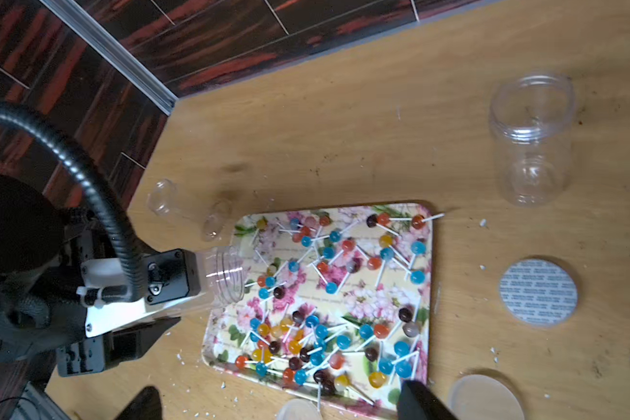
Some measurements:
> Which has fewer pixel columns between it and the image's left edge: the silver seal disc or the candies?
the candies
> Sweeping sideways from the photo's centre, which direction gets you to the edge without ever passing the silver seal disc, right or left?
left
